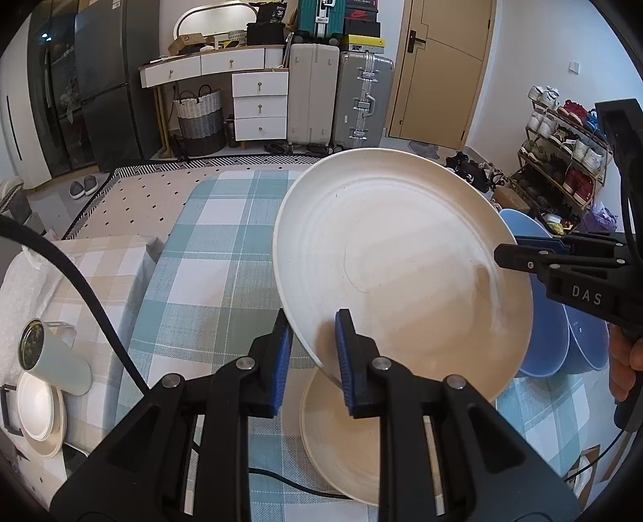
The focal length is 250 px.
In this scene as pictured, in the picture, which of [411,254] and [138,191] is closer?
[411,254]

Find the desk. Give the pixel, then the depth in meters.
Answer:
[209,257], 0.433 meters

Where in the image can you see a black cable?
(80, 281)

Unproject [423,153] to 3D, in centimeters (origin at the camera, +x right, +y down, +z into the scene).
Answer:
(125.0, -112.6, 244.8)

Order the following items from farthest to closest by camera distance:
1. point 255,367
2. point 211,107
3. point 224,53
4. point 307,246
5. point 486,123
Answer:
point 486,123 → point 211,107 → point 224,53 → point 307,246 → point 255,367

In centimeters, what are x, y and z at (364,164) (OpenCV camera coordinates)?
(4.4, -7.5, 19.8)

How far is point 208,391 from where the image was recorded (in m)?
0.067

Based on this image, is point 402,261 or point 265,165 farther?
point 265,165

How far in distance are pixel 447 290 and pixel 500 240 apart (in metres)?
0.079

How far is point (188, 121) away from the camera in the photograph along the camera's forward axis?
173.1cm

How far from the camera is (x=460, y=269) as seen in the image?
18.0 centimetres

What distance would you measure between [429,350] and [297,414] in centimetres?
20.3

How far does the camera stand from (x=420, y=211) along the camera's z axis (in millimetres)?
200

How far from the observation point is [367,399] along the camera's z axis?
66 millimetres

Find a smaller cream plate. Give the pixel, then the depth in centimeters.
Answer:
[333,437], 23.6 centimeters

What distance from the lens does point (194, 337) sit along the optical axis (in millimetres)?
322

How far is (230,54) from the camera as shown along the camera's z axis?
135.7 centimetres

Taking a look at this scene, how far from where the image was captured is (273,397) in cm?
6.8

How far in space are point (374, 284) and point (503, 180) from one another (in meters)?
2.758

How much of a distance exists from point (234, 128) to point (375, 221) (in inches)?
89.48
